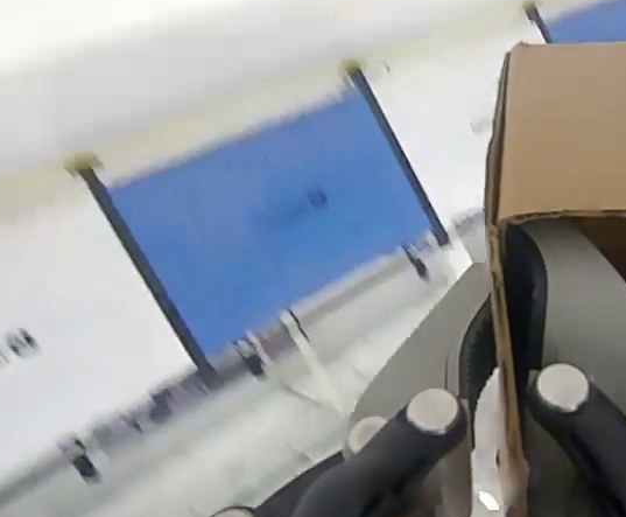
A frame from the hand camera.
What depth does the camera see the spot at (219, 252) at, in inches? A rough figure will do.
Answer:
127 in
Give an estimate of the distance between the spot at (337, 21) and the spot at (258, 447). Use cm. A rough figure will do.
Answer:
414 cm
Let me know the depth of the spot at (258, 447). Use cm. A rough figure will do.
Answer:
561 cm
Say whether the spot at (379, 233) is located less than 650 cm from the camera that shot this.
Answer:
yes
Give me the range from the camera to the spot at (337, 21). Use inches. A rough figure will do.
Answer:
109 in
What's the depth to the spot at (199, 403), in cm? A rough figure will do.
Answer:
556 cm
